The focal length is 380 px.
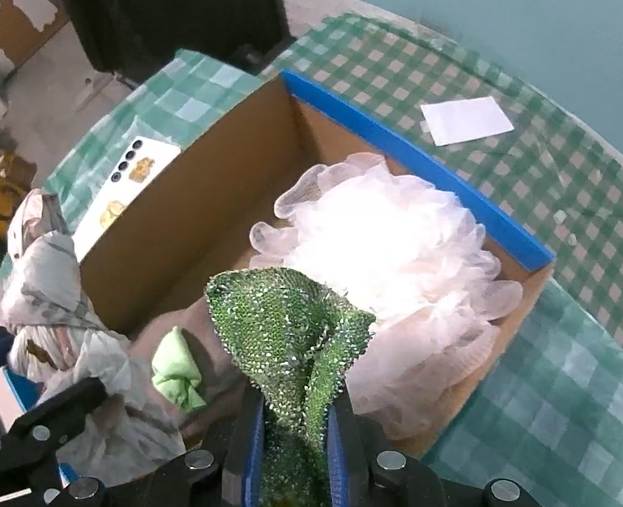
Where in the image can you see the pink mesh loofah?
(390, 258)

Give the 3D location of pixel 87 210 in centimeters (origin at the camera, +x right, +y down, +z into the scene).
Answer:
(-24.3, -5.2, 36.2)

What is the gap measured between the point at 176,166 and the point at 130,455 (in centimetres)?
18.0

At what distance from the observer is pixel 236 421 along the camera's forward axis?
0.291 ft

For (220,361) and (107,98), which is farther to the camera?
(107,98)

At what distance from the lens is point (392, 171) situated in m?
0.253

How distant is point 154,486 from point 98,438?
0.352ft

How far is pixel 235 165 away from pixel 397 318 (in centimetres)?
17.8

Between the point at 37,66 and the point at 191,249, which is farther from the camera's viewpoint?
the point at 37,66

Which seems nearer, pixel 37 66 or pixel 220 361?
pixel 220 361

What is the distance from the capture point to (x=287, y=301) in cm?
10.3

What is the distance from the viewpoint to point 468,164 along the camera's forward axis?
70.2cm

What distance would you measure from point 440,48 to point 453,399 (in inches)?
33.94

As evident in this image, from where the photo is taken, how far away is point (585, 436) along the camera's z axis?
0.770 ft

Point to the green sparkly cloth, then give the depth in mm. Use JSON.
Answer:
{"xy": [298, 338], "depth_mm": 102}

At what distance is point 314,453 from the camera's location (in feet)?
0.320

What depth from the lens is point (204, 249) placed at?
1.057 ft

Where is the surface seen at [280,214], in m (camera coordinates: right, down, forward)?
(-0.019, -0.024, 0.236)

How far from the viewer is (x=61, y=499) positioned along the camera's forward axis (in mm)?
53
